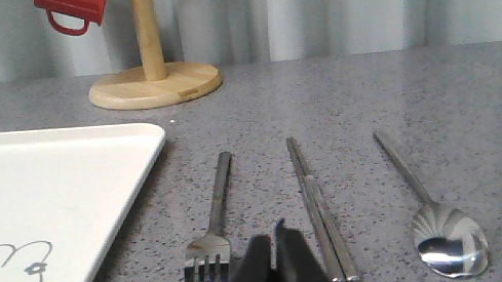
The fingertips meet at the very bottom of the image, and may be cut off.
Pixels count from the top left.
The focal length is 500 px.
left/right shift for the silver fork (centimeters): 3.5 left
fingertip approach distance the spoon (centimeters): 13.0
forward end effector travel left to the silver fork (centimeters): 12.6
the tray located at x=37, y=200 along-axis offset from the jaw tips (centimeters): 21.8
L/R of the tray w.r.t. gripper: left
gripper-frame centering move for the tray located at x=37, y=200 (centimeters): 16.6 left, 9.9 down
